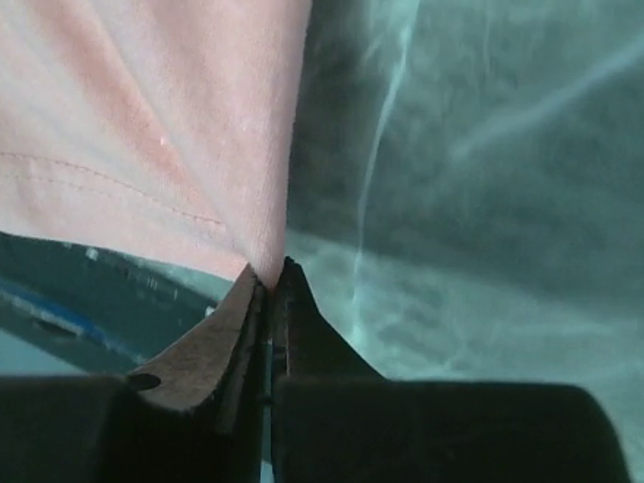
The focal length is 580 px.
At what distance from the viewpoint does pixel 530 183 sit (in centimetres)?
12.4

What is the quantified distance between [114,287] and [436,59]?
0.168 metres

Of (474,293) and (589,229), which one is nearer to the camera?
(589,229)

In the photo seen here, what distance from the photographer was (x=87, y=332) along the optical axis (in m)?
0.268

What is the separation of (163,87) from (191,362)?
61 mm

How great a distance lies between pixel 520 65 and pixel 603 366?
93mm

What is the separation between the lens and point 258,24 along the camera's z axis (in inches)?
4.01

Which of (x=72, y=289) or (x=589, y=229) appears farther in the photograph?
(x=72, y=289)

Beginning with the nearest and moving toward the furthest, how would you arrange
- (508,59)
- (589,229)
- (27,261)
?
(508,59) < (589,229) < (27,261)

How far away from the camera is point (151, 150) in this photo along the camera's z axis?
0.448ft

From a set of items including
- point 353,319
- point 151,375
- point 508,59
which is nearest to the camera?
point 151,375

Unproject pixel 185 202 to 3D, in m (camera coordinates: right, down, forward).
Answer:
(-0.035, -0.010, 0.143)

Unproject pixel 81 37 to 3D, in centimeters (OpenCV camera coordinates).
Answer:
(-5.3, -4.5, 12.2)

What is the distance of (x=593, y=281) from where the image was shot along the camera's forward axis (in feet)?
0.454

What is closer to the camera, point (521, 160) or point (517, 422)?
point (517, 422)

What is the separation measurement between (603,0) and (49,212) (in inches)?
6.05

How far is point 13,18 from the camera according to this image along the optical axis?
125 mm

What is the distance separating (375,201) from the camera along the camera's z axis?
145mm

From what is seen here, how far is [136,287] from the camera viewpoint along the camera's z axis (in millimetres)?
224

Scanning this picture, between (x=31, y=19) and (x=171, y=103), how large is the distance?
40mm

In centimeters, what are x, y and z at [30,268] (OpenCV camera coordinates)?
(-12.8, 1.2, 24.6)

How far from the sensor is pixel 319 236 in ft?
0.534

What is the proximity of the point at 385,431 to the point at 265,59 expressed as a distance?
86 mm
